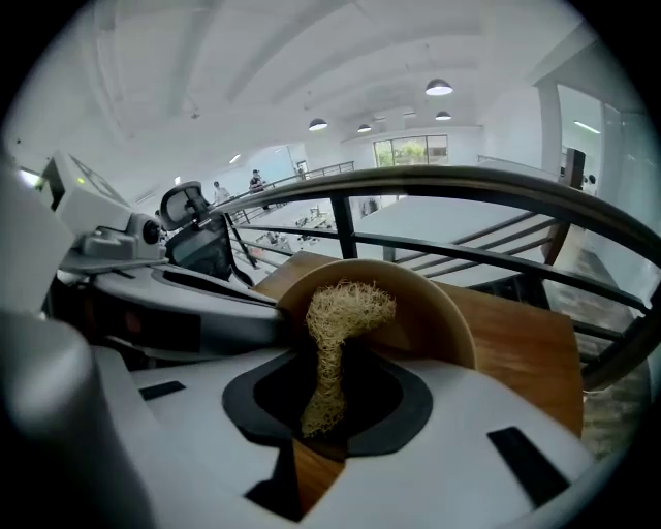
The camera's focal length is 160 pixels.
Between the surface at (276, 328) and the surface at (303, 269), the one that comes first in depth is the surface at (276, 328).
Looking through the camera, the surface at (316, 367) is about 9 centimeters away.
In the real scene, the surface at (215, 248) and the surface at (316, 367) are separated by 100 centimeters, point to point.
Between the surface at (390, 177) and the surface at (188, 246), the one lying at greater depth is the surface at (188, 246).
Along the camera's viewing axis, the surface at (215, 248) is 82 centimeters out.
The distance separating the surface at (303, 269) and the surface at (276, 328) is roughly 52 centimeters.
